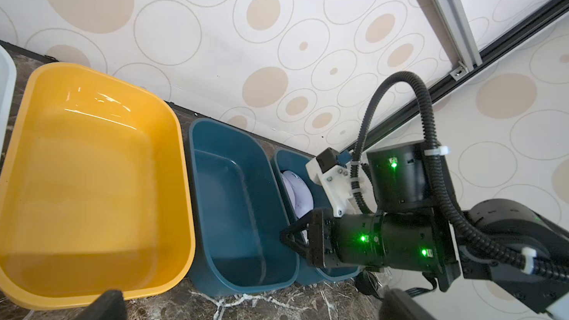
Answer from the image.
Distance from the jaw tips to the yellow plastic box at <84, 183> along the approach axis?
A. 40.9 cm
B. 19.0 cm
B
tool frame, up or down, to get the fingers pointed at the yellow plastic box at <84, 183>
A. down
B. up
A
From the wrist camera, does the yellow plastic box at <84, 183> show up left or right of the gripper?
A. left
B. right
A
